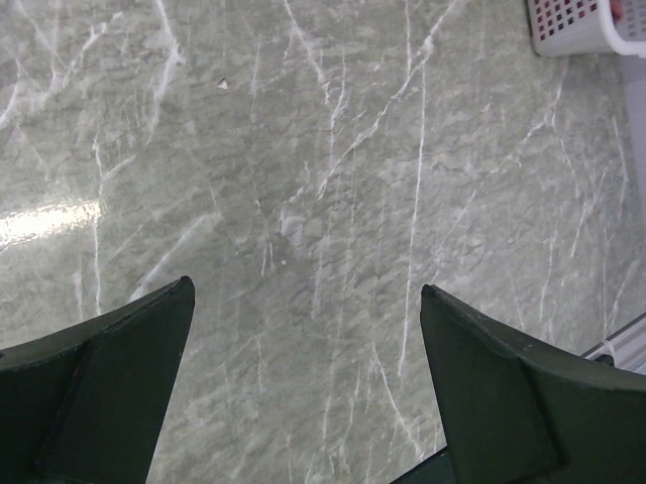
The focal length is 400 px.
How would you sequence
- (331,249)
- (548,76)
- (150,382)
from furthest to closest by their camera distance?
(548,76) → (331,249) → (150,382)

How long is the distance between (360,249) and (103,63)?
26.3cm

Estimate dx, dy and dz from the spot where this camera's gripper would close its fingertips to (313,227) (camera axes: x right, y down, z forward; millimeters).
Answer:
(-2, -34, 216)

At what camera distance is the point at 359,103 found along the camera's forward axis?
0.385 metres

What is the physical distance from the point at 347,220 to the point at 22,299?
0.866 ft

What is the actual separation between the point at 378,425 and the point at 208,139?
0.317m

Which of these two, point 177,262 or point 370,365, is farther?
point 370,365

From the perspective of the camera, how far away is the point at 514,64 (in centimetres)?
48.1

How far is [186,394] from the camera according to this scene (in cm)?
31.7

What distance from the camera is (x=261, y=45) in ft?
1.121

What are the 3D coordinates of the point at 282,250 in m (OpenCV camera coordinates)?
(-0.035, 0.005, 0.352)

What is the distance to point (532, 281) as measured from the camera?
1.634ft

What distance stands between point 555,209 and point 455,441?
500 mm

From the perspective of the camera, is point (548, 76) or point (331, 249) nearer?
point (331, 249)

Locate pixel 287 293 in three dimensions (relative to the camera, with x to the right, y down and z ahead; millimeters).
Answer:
(-31, 44, 354)

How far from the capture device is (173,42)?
31.1cm

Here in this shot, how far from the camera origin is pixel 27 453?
69 millimetres

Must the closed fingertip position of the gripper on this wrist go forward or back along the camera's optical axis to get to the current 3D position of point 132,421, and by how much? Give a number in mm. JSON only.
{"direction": "back", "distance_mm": 46}

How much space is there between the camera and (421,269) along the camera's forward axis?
420 mm

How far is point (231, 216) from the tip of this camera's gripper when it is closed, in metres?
0.200

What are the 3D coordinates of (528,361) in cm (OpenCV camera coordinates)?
(4.1, 2.3, 7.8)

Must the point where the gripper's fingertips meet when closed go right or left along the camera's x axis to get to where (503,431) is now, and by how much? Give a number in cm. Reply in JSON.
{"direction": "right", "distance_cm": 4.4}

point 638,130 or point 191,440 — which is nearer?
point 191,440

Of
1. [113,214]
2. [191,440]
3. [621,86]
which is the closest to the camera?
[113,214]

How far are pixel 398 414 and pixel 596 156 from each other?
1.505 ft

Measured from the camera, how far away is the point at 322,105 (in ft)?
1.206

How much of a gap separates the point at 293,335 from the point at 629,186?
1.880ft
